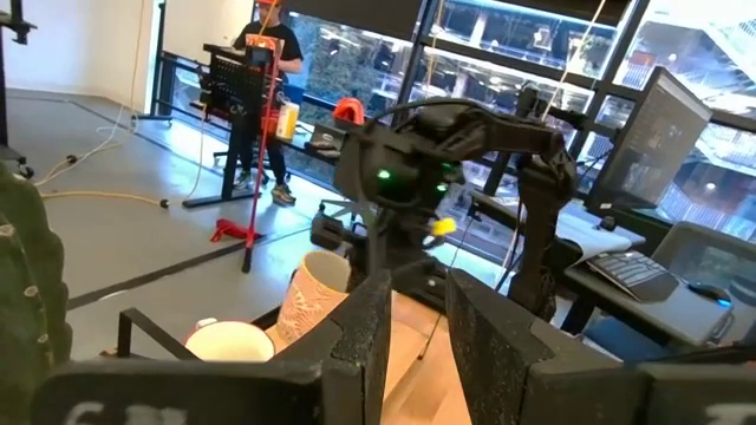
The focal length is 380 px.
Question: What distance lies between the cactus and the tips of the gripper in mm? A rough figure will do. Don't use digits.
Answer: two hundred five millimetres

